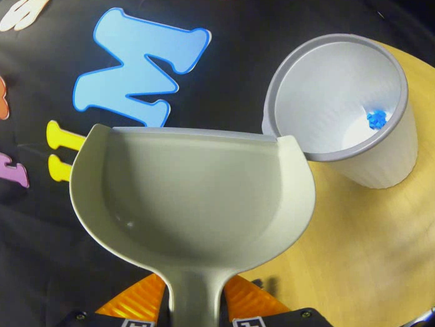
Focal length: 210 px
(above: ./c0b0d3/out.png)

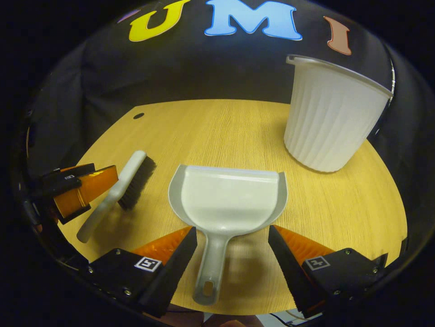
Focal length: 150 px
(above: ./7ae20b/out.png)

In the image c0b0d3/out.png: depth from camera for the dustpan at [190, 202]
About 0.162 m
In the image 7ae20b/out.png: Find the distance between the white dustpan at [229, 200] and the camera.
About 0.238 m
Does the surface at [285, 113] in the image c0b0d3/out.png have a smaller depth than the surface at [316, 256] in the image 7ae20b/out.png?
No
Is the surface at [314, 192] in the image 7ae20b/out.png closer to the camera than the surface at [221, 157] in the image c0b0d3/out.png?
No
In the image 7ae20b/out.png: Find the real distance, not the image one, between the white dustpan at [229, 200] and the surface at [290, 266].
About 0.171 m
